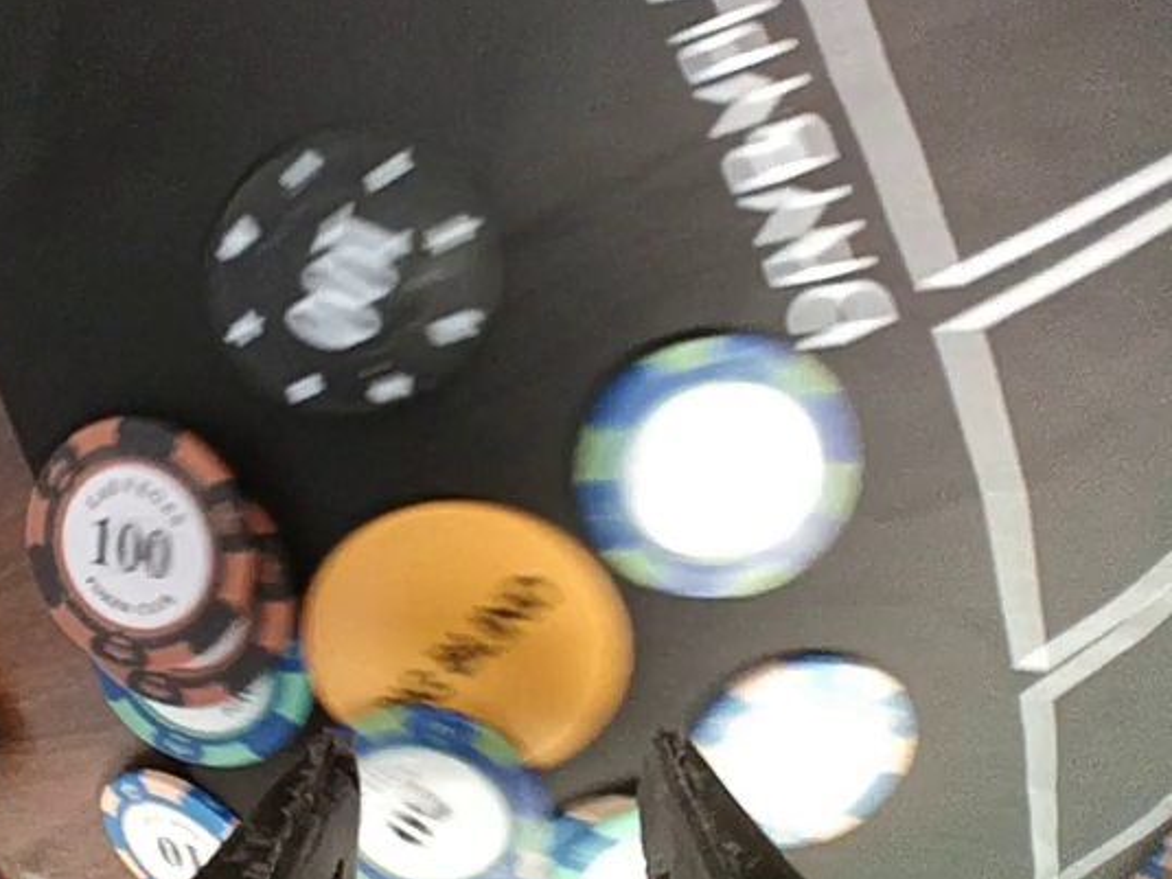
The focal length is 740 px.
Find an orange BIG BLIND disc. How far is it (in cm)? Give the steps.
Position in the image: (463, 608)
Edge pixels: (311, 589), (631, 663)
Span in pixels = sqrt((631 - 311)^2 + (663 - 589)^2) = 328 px
Actual span: about 5.1 cm
Distance = focal length * actual span / span in pixels = 740 * 5.1 / 328 = 11.5 cm
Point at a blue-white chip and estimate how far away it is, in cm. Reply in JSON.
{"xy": [717, 461], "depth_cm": 10.4}
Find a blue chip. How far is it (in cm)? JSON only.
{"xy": [454, 816], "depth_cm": 9.9}
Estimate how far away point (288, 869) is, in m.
0.063
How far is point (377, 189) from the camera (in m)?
0.099
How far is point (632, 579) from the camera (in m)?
0.108
